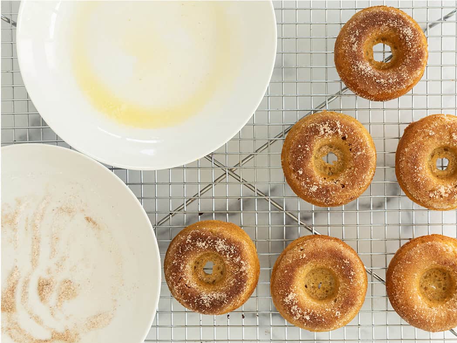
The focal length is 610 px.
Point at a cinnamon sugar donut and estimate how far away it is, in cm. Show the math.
Position in the image: (318, 283)
Edge pixels: (275, 262), (362, 304)
Apparent size = sqrt((362 - 275)^2 + (304 - 262)^2) = 97 px
Physical size ≈ 7.4 cm
Depth = focal length * physical size / apparent size = 610 * 7.4 / 97 = 46.5 cm
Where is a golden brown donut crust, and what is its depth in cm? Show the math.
Position in the image: (224, 267)
Edge pixels: (165, 275), (258, 260)
Apparent size = sqrt((258 - 165)^2 + (275 - 260)^2) = 94 px
Physical size ≈ 7.2 cm
Depth = focal length * physical size / apparent size = 610 * 7.2 / 94 = 46.7 cm
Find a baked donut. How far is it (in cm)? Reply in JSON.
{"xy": [434, 282], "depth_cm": 48.1}
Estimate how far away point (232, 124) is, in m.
0.45
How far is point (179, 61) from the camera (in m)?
0.46
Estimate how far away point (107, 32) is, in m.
0.45
